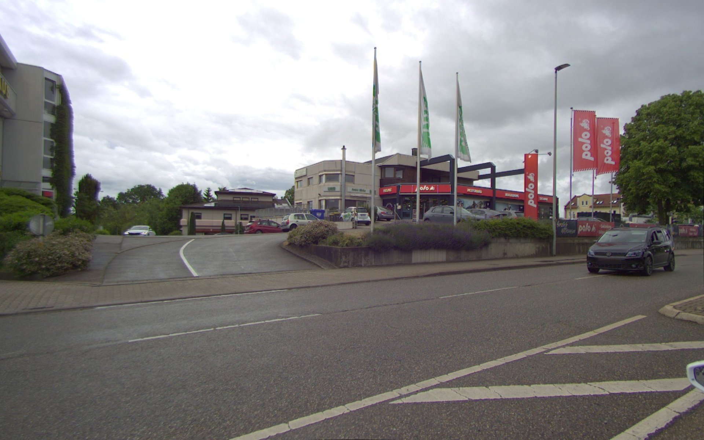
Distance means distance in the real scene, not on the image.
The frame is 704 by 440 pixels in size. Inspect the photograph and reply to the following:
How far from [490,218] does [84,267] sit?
648 inches

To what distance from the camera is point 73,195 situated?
1164 inches

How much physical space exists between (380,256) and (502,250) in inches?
307

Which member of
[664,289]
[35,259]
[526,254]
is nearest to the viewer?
[664,289]

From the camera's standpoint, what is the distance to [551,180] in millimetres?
20434

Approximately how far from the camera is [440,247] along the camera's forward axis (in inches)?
627

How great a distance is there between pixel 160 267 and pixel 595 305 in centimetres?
1144

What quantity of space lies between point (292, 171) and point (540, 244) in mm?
34255

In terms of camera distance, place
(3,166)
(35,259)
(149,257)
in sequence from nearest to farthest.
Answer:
(35,259) → (149,257) → (3,166)

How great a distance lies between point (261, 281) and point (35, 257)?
640cm

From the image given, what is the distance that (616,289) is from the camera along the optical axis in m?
8.48

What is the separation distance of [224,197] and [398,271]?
2726 inches

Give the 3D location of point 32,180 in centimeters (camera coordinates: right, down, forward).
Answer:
(-2365, -300, 2647)

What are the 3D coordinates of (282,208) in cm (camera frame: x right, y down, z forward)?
(-755, -145, 3759)

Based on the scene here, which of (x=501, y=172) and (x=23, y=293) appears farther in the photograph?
(x=501, y=172)

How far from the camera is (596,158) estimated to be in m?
25.1

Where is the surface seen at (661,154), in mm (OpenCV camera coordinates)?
(35252, -7549, 41535)

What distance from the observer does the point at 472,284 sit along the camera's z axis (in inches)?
375

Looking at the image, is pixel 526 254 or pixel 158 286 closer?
pixel 158 286

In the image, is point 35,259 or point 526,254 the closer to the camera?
point 35,259

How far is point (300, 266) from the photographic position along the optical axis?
41.4 feet

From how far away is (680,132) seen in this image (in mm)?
41747

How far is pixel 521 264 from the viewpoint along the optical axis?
15114 millimetres
